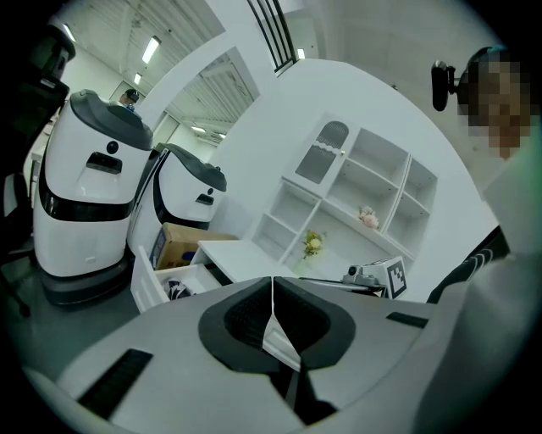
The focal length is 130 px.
line length the surface at column 201, row 219 to the surface at column 280, row 147	98.0 cm.
line length the surface at column 334, row 125 to the surface at column 361, row 226	75.9 cm.
line length the surface at column 230, row 123 to the surface at column 307, row 112	303.8 cm.
the surface at column 307, row 112 observed depth	114.9 cm.
farther from viewpoint the surface at column 280, row 147 vs the surface at column 334, row 125	The surface at column 280, row 147.
nearer of the surface at column 370, row 145 and the surface at column 230, row 123	The surface at column 370, row 145.
the surface at column 201, row 219 depth estimate	95.9 cm.
the surface at column 361, row 226 range from camera	71.4 cm.
